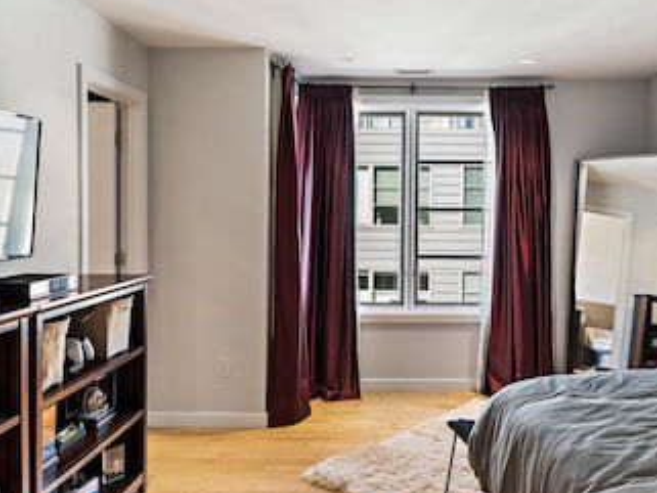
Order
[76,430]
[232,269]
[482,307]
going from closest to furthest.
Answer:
[76,430] < [232,269] < [482,307]

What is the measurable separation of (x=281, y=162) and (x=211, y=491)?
2.13 metres

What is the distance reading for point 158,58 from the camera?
3896mm

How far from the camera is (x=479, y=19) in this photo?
3111 millimetres

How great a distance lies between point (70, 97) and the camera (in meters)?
3.04

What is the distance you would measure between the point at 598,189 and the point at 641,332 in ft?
3.51

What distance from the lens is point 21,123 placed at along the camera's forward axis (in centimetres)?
238

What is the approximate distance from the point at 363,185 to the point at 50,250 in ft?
8.39

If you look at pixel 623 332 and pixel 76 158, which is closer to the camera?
pixel 76 158

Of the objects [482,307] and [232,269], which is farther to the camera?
[482,307]

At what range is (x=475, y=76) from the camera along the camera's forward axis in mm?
4498

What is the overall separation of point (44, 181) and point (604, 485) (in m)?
2.55

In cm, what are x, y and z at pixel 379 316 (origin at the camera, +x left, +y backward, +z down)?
(-41, -469, 54)

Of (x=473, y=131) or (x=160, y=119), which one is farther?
(x=473, y=131)

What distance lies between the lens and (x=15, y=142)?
92.8 inches

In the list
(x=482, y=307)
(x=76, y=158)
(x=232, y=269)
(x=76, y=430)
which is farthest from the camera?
(x=482, y=307)

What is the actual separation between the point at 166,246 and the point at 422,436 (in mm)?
1983

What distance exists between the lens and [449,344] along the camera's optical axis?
15.3ft

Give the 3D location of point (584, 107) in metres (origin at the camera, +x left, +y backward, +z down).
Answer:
(-1.95, -4.44, -1.06)

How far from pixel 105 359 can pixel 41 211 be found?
72 centimetres

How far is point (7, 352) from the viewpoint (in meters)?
2.02

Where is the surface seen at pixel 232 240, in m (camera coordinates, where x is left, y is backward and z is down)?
(0.59, -3.89, -0.04)

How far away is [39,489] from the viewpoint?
84.8 inches
